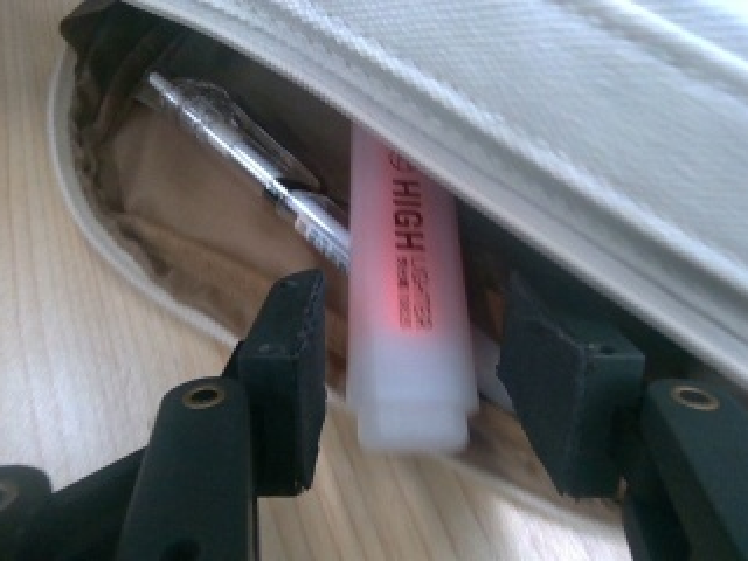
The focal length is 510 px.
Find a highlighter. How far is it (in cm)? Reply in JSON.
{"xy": [410, 370], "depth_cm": 8.3}
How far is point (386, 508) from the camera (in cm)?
12.2
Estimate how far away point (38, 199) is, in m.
0.151
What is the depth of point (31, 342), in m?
0.136
